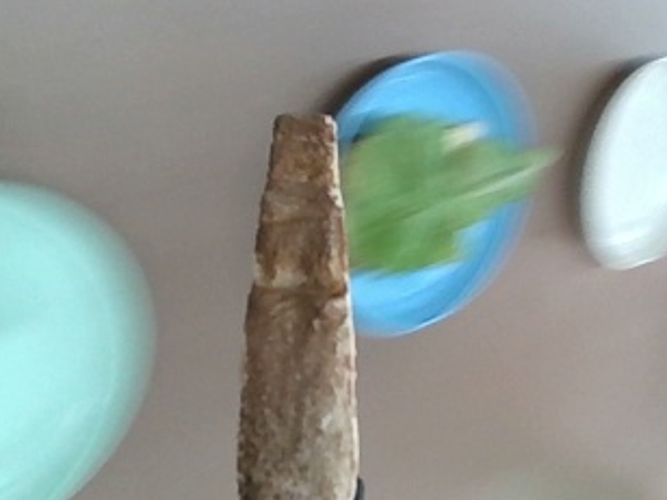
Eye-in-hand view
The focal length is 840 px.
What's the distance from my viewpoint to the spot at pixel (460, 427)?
The depth is 72.9 centimeters.
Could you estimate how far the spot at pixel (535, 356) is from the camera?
Somewhere near 77.4 centimeters.
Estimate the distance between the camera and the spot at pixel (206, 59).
Approximately 47.2 centimeters.
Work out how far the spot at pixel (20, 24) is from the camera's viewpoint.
40.4 centimeters from the camera.
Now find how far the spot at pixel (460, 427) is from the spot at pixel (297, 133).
~59.9 centimeters
